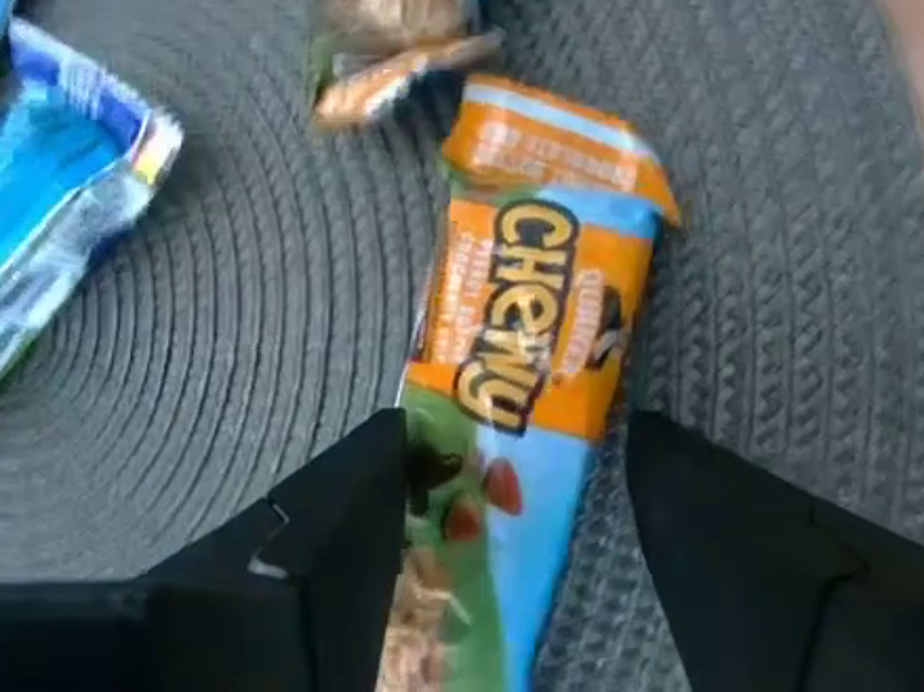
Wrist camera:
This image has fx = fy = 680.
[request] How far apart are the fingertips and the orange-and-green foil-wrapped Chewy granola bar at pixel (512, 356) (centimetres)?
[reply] 1.5
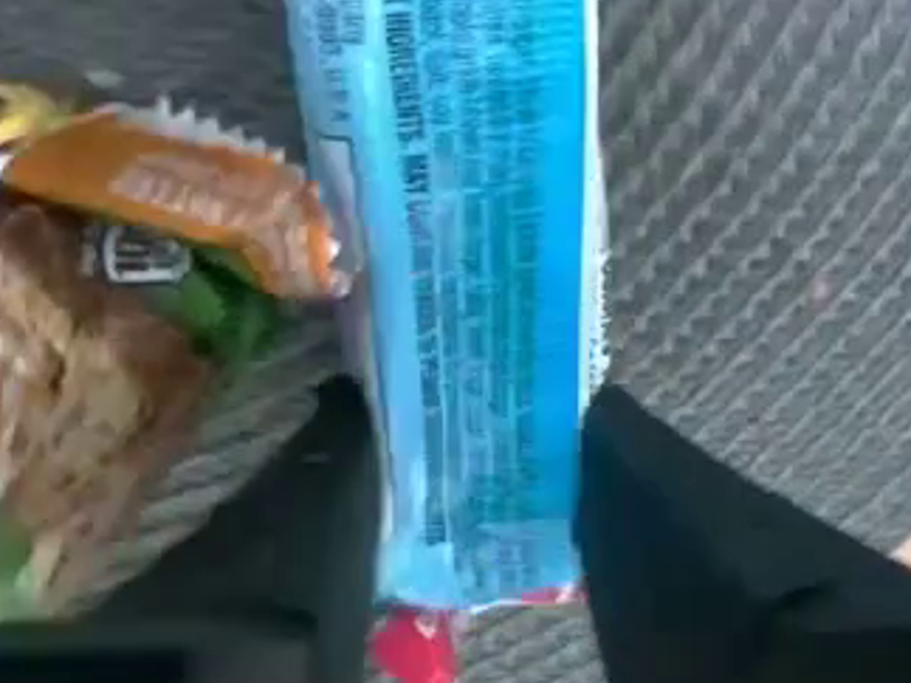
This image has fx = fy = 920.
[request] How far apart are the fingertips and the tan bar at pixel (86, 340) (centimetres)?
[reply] 4.8
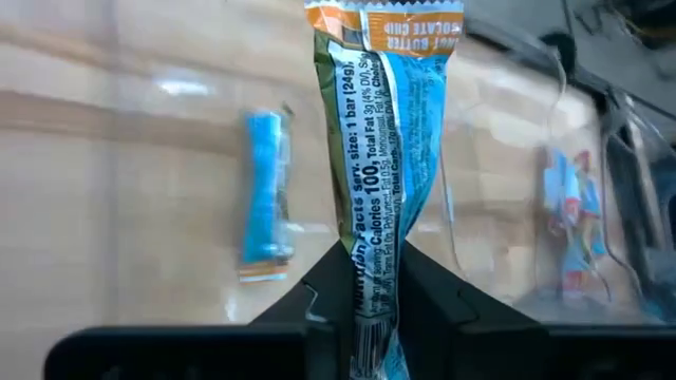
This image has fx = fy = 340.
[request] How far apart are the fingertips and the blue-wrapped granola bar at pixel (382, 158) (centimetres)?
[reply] 3.7
